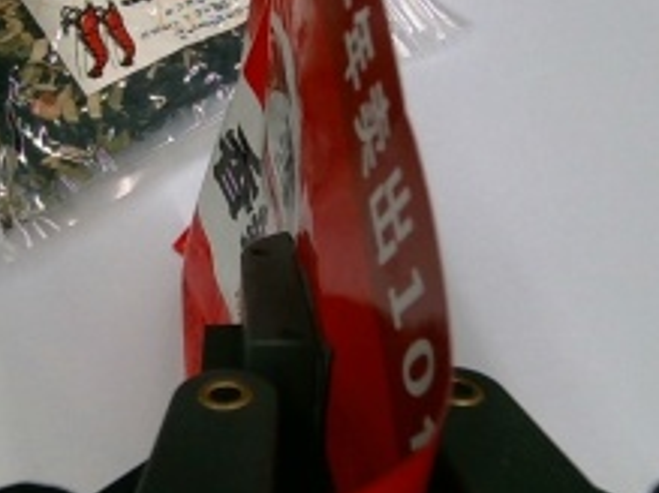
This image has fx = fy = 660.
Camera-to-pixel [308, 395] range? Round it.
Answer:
Around 8 centimeters.
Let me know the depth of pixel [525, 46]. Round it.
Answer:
Around 36 centimeters.
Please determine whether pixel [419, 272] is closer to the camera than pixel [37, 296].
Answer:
Yes.
